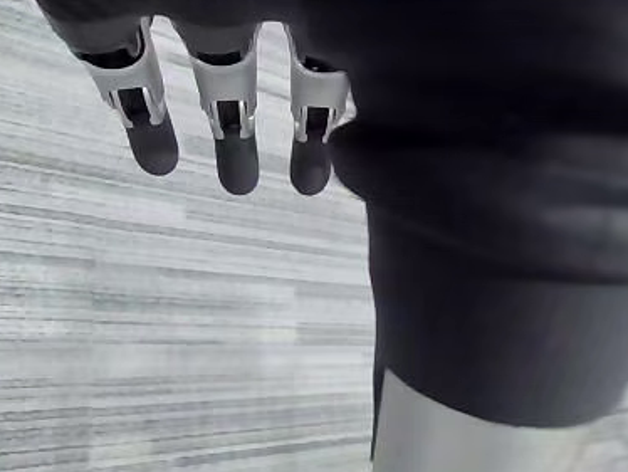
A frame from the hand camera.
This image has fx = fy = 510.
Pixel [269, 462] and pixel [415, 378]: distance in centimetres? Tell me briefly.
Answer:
Roughly 65.6 cm in a straight line.
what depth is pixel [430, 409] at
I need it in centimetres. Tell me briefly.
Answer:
Around 7.3 cm.
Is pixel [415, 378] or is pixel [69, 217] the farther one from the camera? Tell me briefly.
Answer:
Pixel [69, 217] is further.
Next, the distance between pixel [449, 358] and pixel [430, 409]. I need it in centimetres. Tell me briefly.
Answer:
1.0 cm
